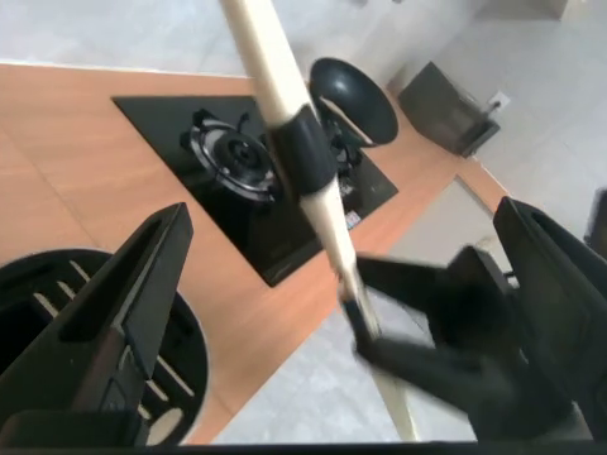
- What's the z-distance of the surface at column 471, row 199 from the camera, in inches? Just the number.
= 53.8
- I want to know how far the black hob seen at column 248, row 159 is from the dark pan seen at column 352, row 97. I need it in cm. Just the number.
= 42.1
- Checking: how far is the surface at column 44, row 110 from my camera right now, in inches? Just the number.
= 21.6
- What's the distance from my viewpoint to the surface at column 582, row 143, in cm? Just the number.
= 143.0
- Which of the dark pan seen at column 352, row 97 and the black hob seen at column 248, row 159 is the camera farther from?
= dark pan
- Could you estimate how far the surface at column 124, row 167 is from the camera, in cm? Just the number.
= 57.9
